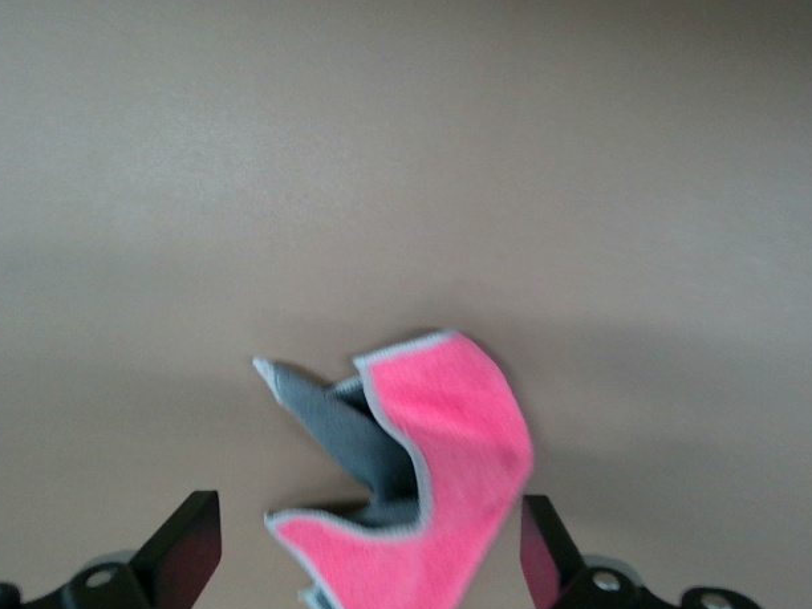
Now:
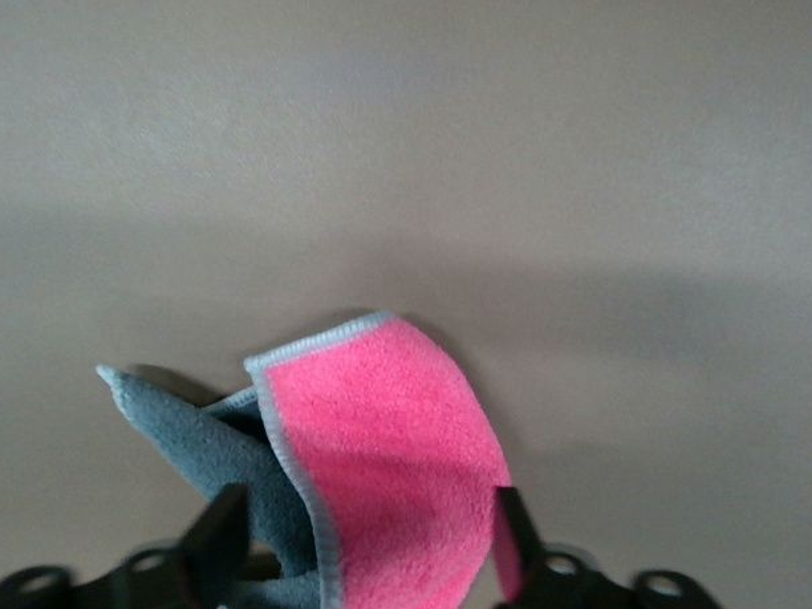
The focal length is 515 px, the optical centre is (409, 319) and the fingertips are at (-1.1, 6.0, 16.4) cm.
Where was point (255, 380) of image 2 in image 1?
[362, 373]
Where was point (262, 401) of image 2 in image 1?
[366, 387]
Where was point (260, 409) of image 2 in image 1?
[365, 392]
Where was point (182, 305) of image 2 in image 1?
[311, 319]
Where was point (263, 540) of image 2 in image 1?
[368, 479]
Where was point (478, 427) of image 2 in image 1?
[512, 409]
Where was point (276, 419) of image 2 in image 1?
[377, 400]
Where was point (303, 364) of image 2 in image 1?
[396, 363]
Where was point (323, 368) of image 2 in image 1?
[410, 366]
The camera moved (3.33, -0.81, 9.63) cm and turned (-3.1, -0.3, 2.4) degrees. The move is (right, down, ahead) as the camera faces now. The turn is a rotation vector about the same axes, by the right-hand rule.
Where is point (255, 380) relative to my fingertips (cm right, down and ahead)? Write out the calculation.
Same point in image 1: (362, 373)
Lens distortion: small
With the camera's turn undone = (362, 373) rotated by (3.1, 0.3, -2.4) degrees = (367, 347)
Parallax in x = 367 − 255 = 112 px
Pixels from centre = 367 − 409 = -42 px
Depth = (focal length × move right − pixels from centre × move ahead) / parallax = (515 × 3.33 − (-42) × 9.63) / 112 = (1714.95 − (-404.46)) / 112 = 2119.41 / 112 = 18.9 cm
Right of the camera = (x − centre x) × depth / focal length = (255 − 409) × 18.9 / 515 = -5.7 cm
Down from the camera = (y − centre y) × depth / focal length = (380 − 319) × 18.9 / 515 = 2.2 cm
Offset = (right, down, depth) − fingertips = (-5.7, 2.2, 18.9) − (-1.1, 6.0, 16.4) = (-4.6, -3.8, 2.5) cm
Between the fingers? no
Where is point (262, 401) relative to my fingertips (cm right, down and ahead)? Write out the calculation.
Same point in image 1: (366, 387)
Lens distortion: small
With the camera's turn undone = (366, 387) rotated by (3.1, 0.3, -2.4) degrees = (371, 360)
Parallax in x = 371 − 262 = 109 px
Pixels from centre = 371 − 409 = -38 px
Depth = (focal length × move right − pixels from centre × move ahead) / parallax = (515 × 3.33 − (-38) × 9.63) / 109 = (1714.95 − (-365.94)) / 109 = 2080.89 / 109 = 19.1 cm
Right of the camera = (x − centre x) × depth / focal length = (262 − 409) × 19.1 / 515 = -5.5 cm
Down from the camera = (y − centre y) × depth / focal length = (401 − 319) × 19.1 / 515 = 3.0 cm
Offset = (right, down, depth) − fingertips = (-5.5, 3.0, 19.1) − (-1.1, 6.0, 16.4) = (-4.4, -3.0, 2.7) cm
Between the fingers? no
